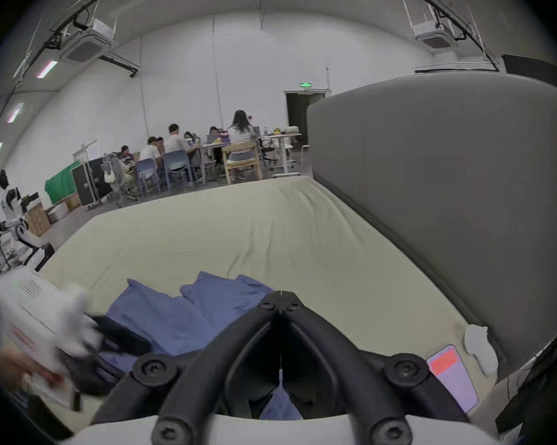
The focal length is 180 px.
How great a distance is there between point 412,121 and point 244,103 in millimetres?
5793

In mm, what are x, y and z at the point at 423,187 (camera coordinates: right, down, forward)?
(357, -83, 355)

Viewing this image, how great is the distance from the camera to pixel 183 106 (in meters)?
4.424

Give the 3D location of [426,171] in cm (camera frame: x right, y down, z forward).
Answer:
(35.1, -12.0, 33.0)

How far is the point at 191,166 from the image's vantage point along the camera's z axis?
294.4 centimetres

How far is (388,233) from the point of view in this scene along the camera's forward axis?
540 mm

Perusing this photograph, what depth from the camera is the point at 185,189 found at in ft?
10.611

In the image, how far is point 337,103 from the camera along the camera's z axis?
2.201 feet

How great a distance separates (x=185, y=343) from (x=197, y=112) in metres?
6.113

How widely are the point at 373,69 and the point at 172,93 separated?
7133mm

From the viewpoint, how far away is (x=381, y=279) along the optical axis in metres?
0.404

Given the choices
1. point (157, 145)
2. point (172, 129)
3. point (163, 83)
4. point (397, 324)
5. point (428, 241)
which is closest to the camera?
point (397, 324)

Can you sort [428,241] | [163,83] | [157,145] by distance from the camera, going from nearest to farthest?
1. [428,241]
2. [157,145]
3. [163,83]

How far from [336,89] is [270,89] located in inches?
89.15

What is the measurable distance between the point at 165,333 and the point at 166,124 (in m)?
6.333

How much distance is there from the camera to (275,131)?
2.974 metres

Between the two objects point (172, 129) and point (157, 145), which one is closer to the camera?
point (172, 129)

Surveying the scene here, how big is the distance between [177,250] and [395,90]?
2.822 ft

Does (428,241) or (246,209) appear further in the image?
(246,209)

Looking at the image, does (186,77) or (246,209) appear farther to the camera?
(186,77)

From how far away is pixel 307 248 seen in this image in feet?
1.830

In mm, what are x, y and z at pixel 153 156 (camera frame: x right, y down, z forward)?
(-2358, -1221, 2808)

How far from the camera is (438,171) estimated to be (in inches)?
11.62
